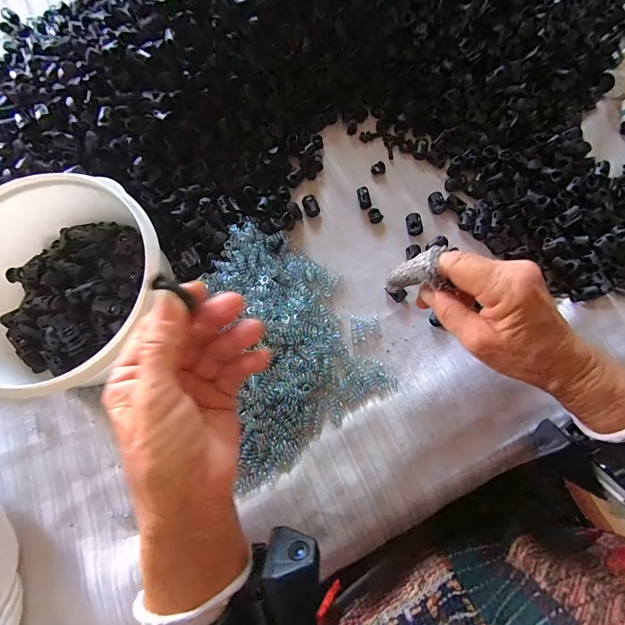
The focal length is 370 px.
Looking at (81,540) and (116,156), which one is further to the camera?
(116,156)

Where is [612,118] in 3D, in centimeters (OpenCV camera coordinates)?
(31.5, -20.3, 39.0)

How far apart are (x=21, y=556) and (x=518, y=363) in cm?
39.1

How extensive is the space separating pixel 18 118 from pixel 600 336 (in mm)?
554

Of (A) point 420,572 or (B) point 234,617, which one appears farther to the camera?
(A) point 420,572

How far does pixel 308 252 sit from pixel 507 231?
0.19 meters

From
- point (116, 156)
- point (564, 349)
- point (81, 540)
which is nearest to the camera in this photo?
point (564, 349)

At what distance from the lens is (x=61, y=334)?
27.7 cm

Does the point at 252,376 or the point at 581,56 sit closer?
the point at 252,376

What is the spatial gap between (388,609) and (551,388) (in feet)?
0.66

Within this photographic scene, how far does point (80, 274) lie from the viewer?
0.976 feet

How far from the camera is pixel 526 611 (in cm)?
21.5

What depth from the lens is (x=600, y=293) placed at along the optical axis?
0.32 meters

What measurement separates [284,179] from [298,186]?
0.02 meters

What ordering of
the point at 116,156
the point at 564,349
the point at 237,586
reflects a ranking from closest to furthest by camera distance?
1. the point at 237,586
2. the point at 564,349
3. the point at 116,156

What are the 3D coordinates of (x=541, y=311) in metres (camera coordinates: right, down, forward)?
(0.143, 0.000, 0.231)

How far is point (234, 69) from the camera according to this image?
353 millimetres

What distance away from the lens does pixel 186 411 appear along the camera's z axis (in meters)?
0.20

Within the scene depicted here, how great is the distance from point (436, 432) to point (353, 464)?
7.2 cm

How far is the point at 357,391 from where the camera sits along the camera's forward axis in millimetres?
314

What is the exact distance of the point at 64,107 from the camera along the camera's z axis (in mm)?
321

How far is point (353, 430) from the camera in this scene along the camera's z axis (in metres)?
0.30

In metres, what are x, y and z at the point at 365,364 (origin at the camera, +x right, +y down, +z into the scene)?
(0.046, 0.045, 0.322)
